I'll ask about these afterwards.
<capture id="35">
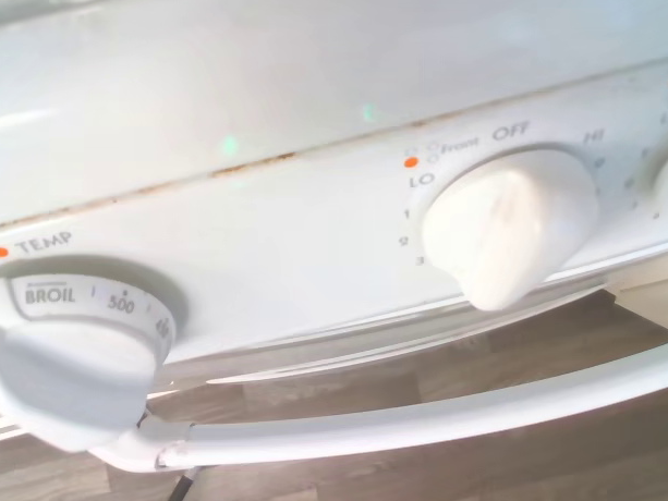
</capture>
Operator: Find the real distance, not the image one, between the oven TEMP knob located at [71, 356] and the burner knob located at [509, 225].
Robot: 0.119 m
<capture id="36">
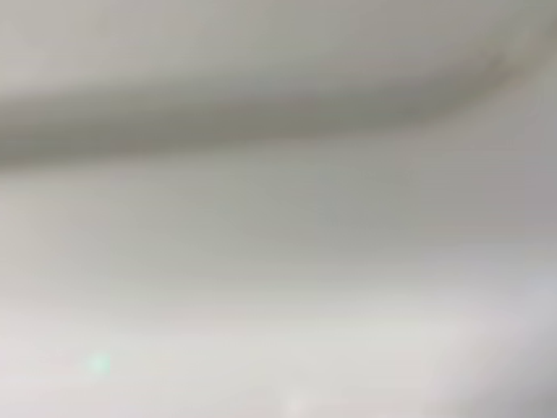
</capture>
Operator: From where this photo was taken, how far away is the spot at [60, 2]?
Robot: 0.126 m
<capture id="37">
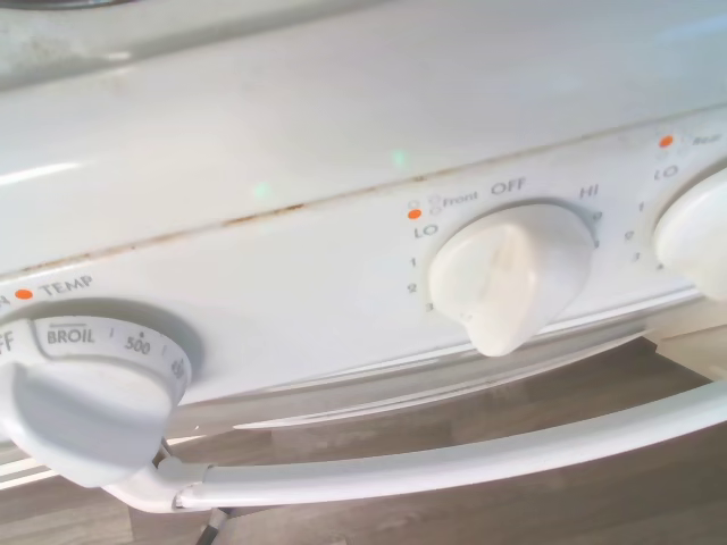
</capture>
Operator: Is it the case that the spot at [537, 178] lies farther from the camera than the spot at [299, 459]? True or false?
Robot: false
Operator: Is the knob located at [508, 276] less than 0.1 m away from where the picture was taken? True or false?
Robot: false
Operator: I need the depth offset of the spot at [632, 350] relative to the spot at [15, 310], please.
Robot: 0.904 m
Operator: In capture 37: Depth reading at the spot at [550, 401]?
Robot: 1.074 m
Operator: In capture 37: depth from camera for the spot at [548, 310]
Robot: 0.193 m
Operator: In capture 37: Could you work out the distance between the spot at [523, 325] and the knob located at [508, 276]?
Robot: 0.017 m
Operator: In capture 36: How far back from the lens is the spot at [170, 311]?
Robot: 0.117 m
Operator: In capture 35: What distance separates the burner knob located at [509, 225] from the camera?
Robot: 0.172 m
